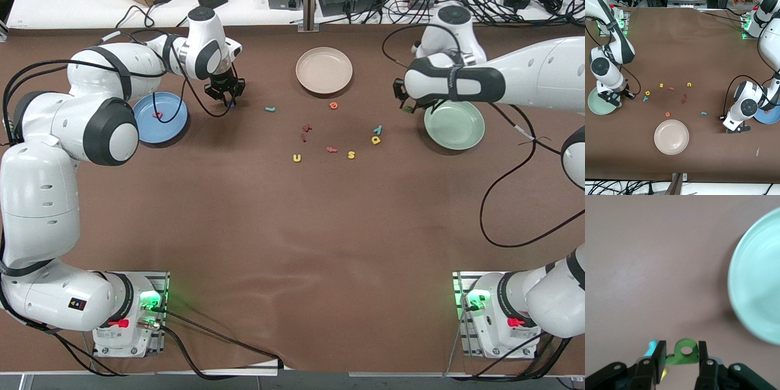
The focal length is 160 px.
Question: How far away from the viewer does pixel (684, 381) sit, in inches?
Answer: Maybe 10.6 inches.

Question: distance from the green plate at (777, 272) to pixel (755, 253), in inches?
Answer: I'd say 1.8 inches.

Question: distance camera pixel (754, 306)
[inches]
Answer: About 9.3 inches.

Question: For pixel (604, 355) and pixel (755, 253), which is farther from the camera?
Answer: The more distant is pixel (604, 355).

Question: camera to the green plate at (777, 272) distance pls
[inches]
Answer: 9.1 inches or so.

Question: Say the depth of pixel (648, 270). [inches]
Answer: Close to 9.8 inches.

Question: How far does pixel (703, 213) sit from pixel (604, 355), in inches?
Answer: roughly 11.1 inches

